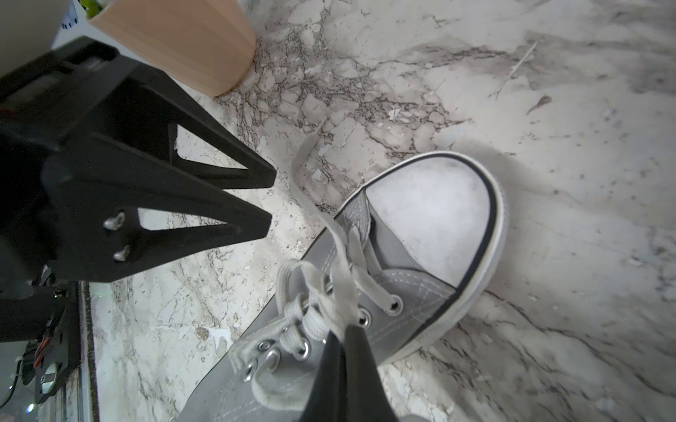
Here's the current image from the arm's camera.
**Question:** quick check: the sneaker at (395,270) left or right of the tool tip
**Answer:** right

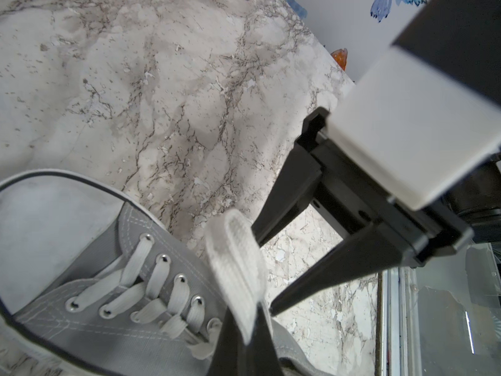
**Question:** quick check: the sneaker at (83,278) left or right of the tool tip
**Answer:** left

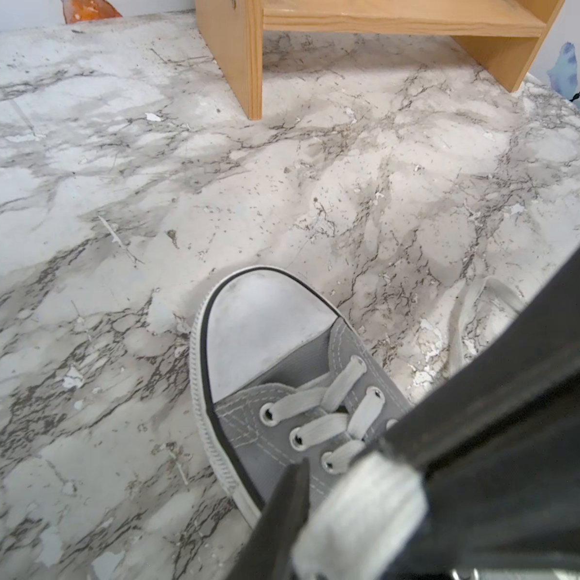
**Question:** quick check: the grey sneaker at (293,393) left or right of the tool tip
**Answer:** left

